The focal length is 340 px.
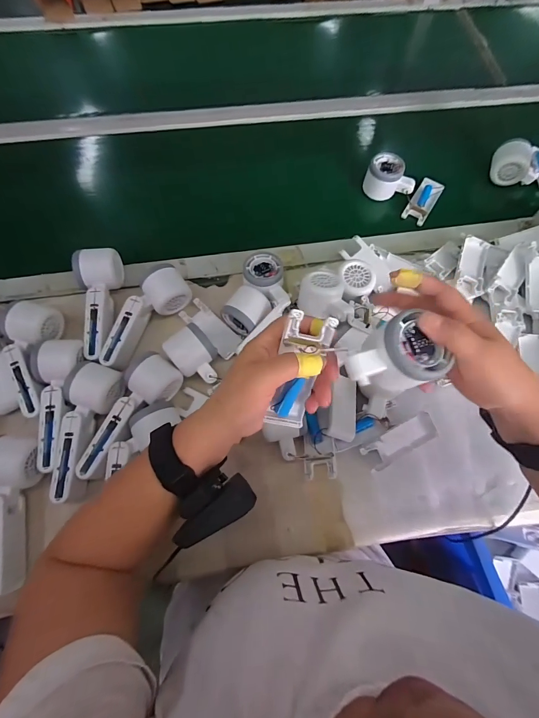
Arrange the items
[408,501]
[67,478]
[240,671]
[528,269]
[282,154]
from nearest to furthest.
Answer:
[240,671] < [67,478] < [408,501] < [528,269] < [282,154]

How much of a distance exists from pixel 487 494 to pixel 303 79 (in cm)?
96.9

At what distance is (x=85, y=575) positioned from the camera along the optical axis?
286mm

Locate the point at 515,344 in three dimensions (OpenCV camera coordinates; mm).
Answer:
(357, -21, 488)

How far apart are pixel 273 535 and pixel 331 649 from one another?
18.5cm

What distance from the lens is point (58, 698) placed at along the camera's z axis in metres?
0.187

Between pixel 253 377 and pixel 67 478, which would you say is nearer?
pixel 253 377

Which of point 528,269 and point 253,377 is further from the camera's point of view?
point 528,269

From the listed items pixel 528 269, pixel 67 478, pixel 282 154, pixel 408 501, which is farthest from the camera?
pixel 282 154

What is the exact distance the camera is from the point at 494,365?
0.264 metres

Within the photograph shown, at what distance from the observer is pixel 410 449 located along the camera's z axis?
43.6 cm

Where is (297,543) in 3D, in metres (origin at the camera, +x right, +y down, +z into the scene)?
(0.034, 0.223, 0.406)

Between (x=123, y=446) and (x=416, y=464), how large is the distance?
36.6cm

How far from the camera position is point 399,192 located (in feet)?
1.930

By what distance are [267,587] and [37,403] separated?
0.347 metres

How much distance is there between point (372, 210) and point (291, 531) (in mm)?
550

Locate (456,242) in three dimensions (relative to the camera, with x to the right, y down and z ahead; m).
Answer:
(0.297, -0.185, 0.534)

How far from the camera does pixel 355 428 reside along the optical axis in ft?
1.412

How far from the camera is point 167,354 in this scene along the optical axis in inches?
17.33

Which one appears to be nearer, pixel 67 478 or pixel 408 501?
pixel 67 478

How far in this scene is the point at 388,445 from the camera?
0.435 m

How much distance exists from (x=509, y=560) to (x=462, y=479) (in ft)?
0.773

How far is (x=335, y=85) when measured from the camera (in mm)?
872
